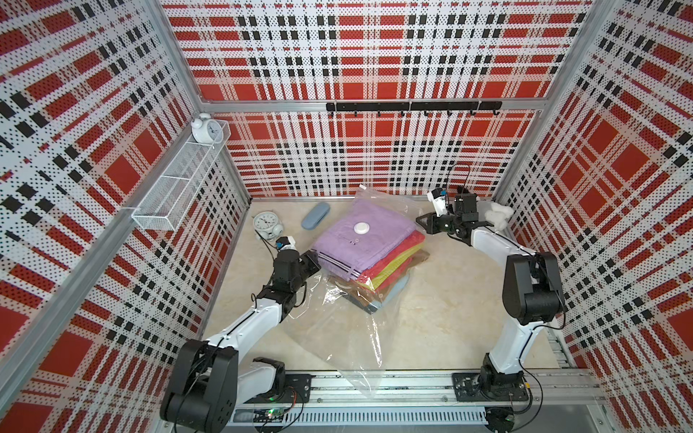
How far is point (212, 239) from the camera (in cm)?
100.6
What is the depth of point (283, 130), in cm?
101.1
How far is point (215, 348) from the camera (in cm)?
44.5
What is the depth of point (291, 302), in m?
0.658
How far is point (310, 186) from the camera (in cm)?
125.0
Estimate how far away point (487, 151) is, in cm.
109.6
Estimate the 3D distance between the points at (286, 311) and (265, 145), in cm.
70.7
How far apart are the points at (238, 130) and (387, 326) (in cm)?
88.6
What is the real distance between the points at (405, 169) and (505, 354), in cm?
80.7
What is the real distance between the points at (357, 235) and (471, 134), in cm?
59.9
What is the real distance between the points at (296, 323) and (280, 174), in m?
0.662
